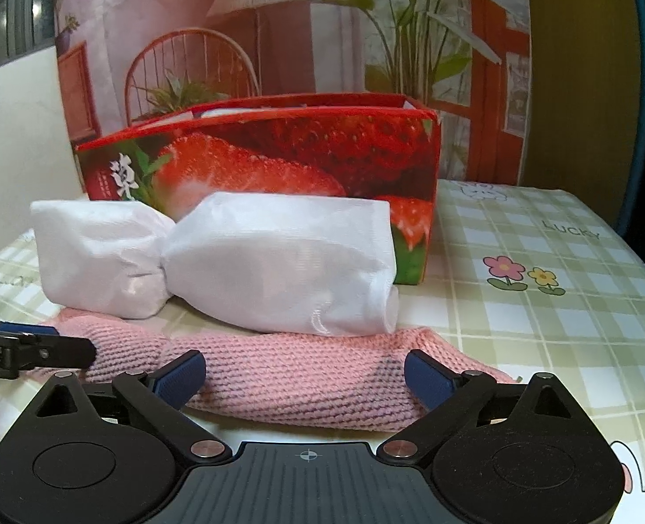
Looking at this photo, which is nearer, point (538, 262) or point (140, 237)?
point (140, 237)

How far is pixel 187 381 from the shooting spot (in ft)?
0.357

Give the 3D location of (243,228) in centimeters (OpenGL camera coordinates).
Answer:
(-4.5, 1.9, -18.2)

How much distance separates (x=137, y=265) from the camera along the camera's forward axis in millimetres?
205

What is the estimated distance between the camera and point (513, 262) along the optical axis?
0.274 m

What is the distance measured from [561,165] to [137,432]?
0.688m

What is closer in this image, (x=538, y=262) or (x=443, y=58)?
(x=538, y=262)

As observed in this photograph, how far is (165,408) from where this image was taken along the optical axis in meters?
0.066

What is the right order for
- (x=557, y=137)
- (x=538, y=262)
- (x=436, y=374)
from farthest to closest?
(x=557, y=137) → (x=538, y=262) → (x=436, y=374)

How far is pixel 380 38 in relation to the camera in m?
0.473

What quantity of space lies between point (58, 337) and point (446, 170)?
59.7 centimetres

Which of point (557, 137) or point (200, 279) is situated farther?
point (557, 137)

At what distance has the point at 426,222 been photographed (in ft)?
0.723

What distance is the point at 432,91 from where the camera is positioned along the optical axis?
0.496 m

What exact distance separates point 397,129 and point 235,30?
55.9cm

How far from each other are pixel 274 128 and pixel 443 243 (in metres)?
0.196

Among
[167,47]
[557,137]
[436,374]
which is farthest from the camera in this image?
[167,47]

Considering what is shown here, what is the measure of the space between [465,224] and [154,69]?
29.56 inches

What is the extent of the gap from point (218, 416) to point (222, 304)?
7.6cm

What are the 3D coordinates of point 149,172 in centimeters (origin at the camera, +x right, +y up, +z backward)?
(-14.0, 7.4, -23.3)

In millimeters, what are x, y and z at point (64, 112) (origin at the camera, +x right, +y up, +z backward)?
(-839, 510, -742)

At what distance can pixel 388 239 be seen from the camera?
188 millimetres

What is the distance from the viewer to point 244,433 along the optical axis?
0.138 metres
